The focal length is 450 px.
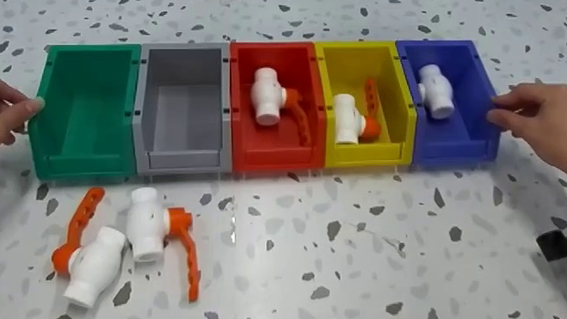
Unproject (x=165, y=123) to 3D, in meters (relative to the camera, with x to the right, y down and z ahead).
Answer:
(-0.149, -0.046, 0.570)

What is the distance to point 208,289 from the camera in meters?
0.479

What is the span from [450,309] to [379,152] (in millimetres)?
180

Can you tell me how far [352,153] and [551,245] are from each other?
0.747 feet

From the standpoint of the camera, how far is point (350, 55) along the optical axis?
0.610 m

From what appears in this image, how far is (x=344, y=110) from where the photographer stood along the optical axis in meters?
0.551

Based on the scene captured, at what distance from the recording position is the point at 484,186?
1.837 ft

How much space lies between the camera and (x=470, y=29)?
2.309 ft

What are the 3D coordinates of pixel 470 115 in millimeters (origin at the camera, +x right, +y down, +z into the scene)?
(244, -58, 588)

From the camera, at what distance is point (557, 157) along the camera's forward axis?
45.9 centimetres

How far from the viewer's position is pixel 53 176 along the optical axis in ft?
1.659

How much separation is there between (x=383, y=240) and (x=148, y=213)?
0.841ft

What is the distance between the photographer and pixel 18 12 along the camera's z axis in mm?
652

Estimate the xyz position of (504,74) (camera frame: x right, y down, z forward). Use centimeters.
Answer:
(32.6, -12.6, 65.8)

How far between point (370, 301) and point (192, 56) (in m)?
0.369

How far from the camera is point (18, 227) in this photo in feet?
1.630
